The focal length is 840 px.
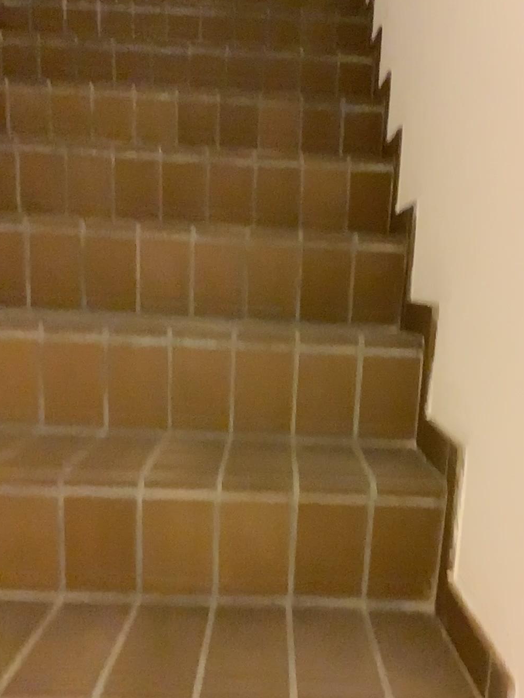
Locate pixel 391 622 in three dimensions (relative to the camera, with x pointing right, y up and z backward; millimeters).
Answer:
(171, -361, -1092)

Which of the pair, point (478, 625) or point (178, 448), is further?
point (178, 448)

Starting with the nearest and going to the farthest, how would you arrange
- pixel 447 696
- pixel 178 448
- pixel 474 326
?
pixel 447 696 → pixel 474 326 → pixel 178 448

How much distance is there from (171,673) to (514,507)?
438mm

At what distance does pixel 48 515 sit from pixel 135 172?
1021 millimetres

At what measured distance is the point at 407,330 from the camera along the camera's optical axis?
4.69 feet

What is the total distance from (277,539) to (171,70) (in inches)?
62.5

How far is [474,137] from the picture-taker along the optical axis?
1177 millimetres

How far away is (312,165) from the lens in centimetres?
199

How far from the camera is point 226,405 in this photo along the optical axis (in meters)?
1.41

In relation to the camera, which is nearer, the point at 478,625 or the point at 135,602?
the point at 478,625

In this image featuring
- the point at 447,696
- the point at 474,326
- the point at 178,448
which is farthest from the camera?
the point at 178,448

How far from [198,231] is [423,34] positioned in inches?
22.9

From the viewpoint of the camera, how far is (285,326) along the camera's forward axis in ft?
5.02

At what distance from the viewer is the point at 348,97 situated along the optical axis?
2.31 metres

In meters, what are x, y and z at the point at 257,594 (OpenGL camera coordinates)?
(-0.01, -0.34, -1.17)

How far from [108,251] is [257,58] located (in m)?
1.01

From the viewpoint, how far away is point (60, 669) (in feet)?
3.06

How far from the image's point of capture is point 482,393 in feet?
3.38

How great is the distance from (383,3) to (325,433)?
4.81ft

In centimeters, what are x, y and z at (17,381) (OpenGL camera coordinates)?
(-40, -5, -142)

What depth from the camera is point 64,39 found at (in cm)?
251
